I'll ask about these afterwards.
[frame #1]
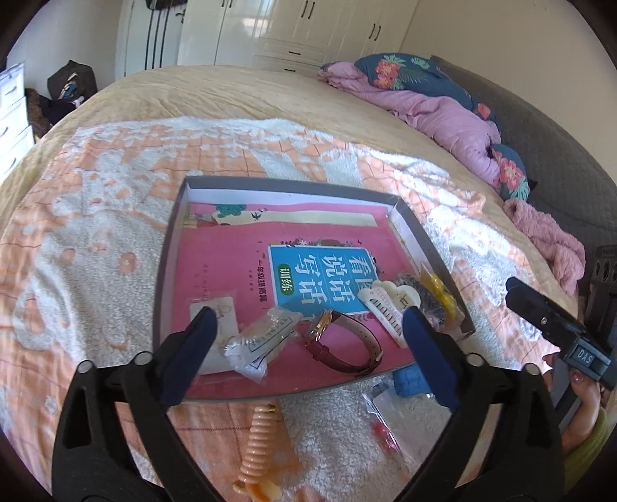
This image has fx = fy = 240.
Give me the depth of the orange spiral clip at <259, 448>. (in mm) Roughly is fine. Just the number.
113
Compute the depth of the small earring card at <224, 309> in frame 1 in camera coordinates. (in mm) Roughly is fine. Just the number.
181
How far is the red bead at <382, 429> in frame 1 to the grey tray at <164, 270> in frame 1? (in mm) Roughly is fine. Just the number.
225
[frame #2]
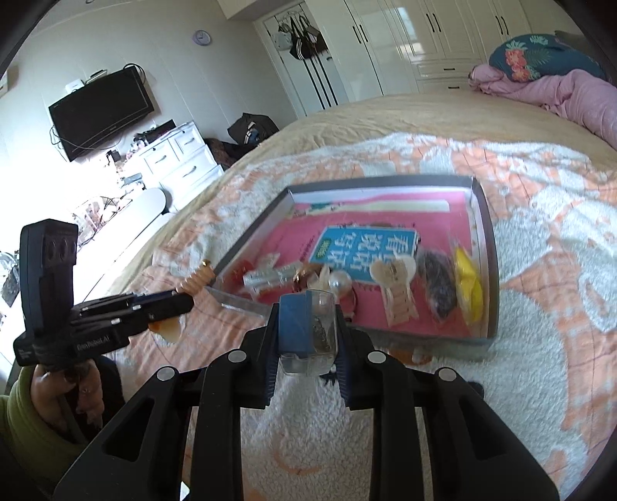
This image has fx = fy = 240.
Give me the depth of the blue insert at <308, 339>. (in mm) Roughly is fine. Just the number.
90
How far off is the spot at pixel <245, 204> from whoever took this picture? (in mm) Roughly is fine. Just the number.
514
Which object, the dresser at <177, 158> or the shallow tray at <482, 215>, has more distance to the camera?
dresser
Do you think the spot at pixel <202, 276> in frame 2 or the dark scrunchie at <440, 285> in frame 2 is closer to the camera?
dark scrunchie at <440, 285> in frame 2
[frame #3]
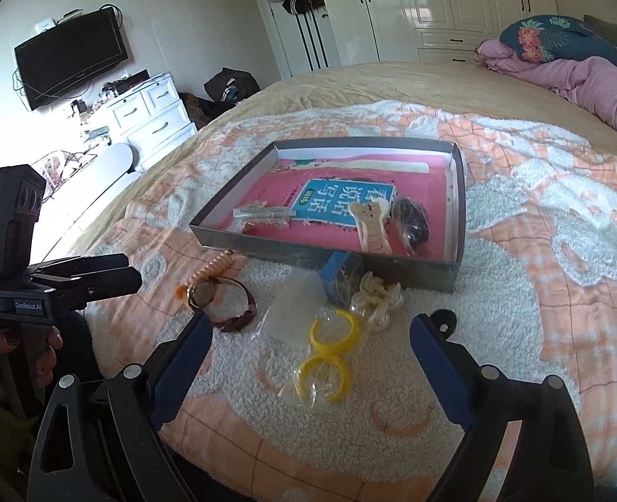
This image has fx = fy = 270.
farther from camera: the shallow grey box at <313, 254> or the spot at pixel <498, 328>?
shallow grey box at <313, 254>
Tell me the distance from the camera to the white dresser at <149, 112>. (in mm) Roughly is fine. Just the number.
1220
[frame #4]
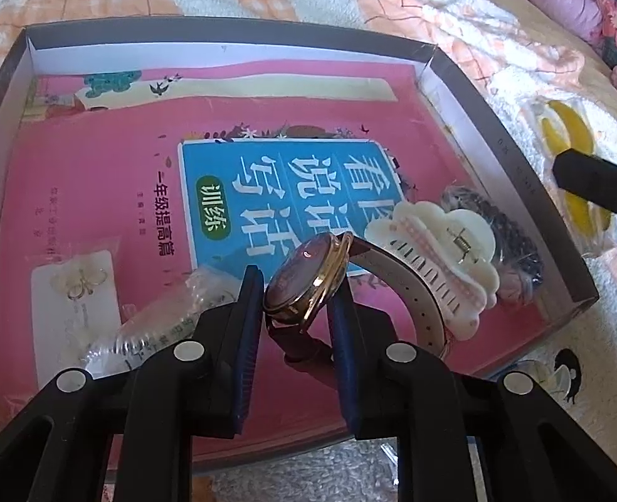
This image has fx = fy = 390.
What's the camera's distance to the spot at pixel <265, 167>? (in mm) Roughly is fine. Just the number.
193
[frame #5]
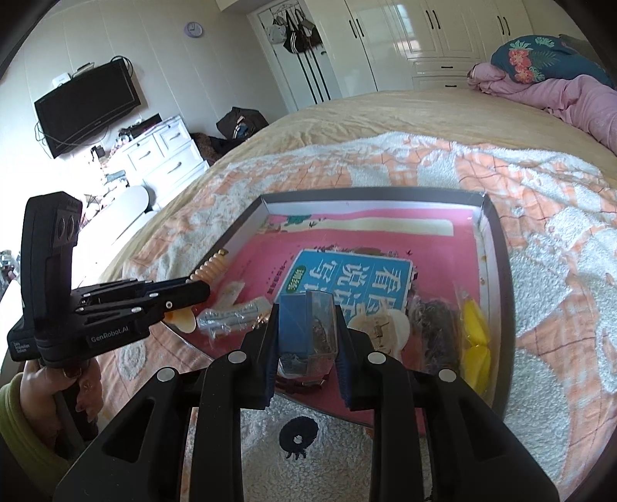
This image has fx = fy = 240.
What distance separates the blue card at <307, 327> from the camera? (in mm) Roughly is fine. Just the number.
95
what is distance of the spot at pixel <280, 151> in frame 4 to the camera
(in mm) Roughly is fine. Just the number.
202
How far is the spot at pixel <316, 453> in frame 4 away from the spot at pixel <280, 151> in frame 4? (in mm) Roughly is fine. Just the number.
150
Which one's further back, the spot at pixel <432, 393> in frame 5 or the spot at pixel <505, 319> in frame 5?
spot at pixel <505, 319> in frame 5
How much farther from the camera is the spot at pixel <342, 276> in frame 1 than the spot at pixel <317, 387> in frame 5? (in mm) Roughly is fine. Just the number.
104
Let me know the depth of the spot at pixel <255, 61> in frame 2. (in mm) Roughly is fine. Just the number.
2237
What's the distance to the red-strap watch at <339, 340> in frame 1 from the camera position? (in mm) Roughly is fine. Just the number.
200
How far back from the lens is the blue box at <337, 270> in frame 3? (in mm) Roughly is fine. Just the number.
203
